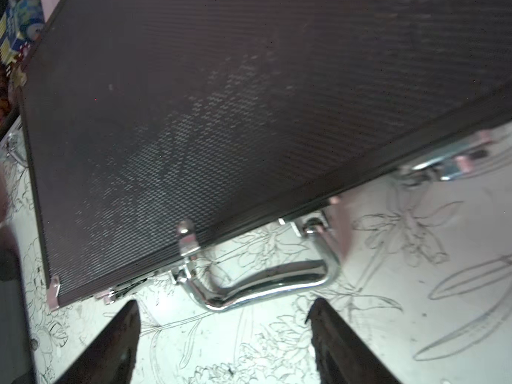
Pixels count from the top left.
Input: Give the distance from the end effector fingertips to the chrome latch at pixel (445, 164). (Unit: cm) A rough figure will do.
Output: ~9cm.
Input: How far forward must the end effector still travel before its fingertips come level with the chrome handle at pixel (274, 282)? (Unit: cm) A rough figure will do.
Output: ~5cm.
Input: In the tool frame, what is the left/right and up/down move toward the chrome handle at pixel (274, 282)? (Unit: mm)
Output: Right by 31mm, down by 43mm.
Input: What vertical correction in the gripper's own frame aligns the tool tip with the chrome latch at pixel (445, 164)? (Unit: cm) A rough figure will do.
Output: Up by 5cm.
